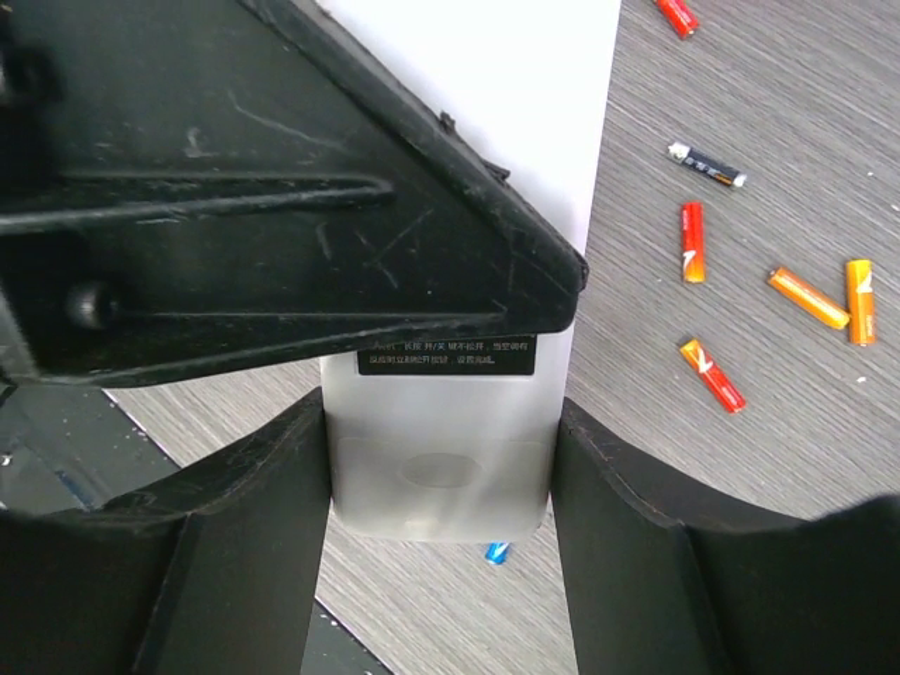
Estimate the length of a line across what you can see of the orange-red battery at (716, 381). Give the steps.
Real span ≈ 4.2 cm
Opposite edges: (687, 344), (739, 410)
Span in the image = √((739 - 687)² + (410 - 344)²) = 84 px
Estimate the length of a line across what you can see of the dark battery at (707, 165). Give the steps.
Real span ≈ 4.3 cm
Opposite edges: (668, 147), (743, 183)
Span in the image = √((743 - 668)² + (183 - 147)²) = 83 px
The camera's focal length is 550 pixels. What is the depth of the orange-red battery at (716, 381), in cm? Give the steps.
Distance from the camera = focal length · real span / span in the image = 550 · 4.2 / 84 = 27.5 cm
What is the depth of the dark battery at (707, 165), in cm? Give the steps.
Distance from the camera = focal length · real span / span in the image = 550 · 4.3 / 83 = 28.5 cm
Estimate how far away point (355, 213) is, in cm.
7.9
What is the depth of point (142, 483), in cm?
34.5
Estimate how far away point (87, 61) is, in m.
0.07
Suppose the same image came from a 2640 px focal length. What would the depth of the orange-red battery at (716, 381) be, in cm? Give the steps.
Distance from the camera = focal length · real span / span in the image = 2640 · 4.2 / 84 = 132.0 cm
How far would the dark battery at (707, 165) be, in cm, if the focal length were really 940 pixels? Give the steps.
Distance from the camera = focal length · real span / span in the image = 940 · 4.3 / 83 = 48.7 cm
